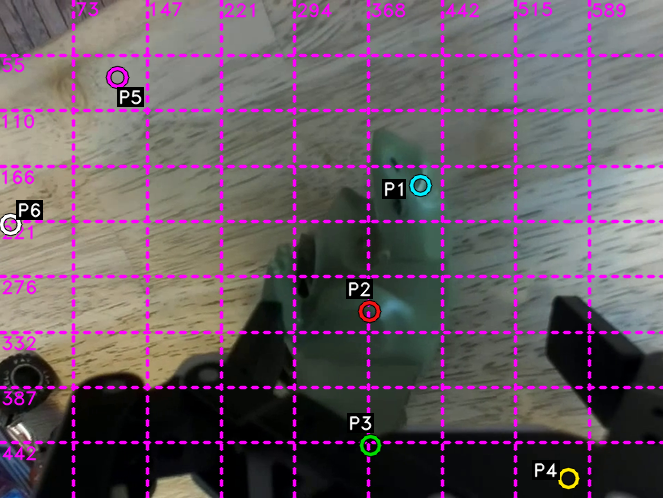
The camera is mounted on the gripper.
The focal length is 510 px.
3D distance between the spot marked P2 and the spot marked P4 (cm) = 7.6
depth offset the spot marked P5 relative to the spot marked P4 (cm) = 10.8
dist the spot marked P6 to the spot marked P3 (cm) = 21.8
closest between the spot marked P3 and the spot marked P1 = spot marked P3
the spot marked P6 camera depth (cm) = 23.1
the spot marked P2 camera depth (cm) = 15.3
